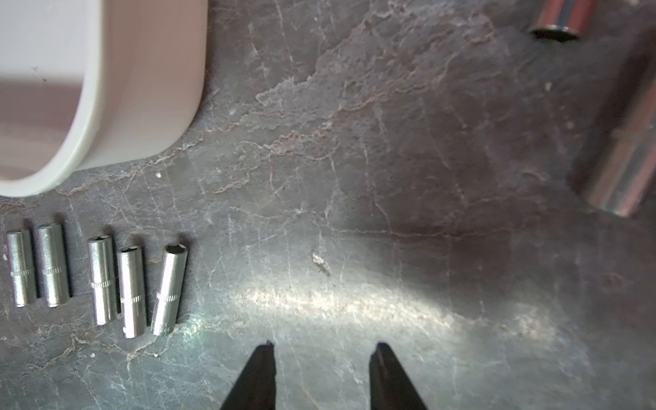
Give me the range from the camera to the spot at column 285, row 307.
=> 161 millimeters
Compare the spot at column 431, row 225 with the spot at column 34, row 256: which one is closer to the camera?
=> The spot at column 431, row 225
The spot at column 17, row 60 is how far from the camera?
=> 187 millimeters
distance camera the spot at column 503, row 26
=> 113 millimeters
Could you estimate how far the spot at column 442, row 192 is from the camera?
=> 129 millimeters
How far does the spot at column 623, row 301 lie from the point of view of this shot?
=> 118 millimeters
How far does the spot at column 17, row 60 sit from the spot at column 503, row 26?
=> 262 millimeters
